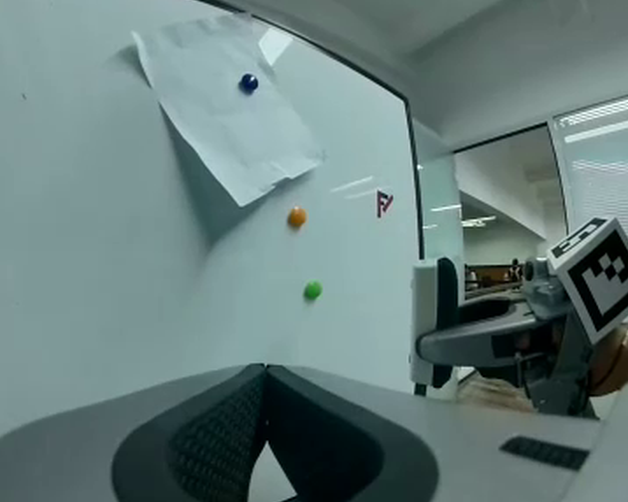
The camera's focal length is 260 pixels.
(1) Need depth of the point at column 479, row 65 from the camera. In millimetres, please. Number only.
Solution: 1943
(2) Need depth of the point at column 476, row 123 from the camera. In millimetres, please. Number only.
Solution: 2099
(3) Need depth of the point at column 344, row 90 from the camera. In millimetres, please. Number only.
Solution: 513
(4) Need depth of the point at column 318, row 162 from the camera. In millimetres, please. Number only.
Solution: 425
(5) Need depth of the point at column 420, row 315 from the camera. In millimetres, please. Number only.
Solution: 230
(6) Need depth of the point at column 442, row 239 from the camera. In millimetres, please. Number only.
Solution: 2118
